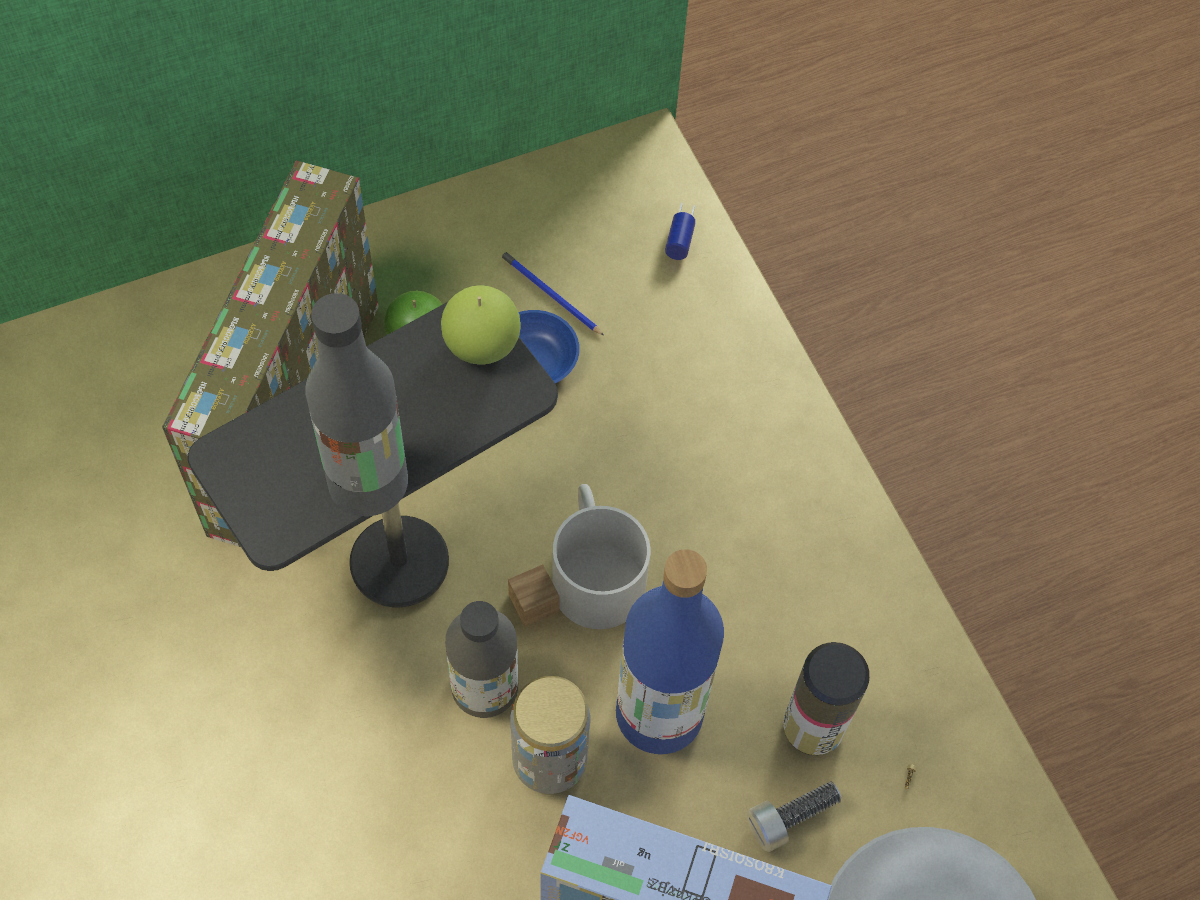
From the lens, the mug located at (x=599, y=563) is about 1.5 m away.
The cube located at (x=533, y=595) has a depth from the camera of 1.5 m.
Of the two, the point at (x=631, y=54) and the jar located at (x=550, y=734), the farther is the point at (x=631, y=54).
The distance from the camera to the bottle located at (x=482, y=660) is 1.4 m.
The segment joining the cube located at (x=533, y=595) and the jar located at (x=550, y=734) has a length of 0.2 m.
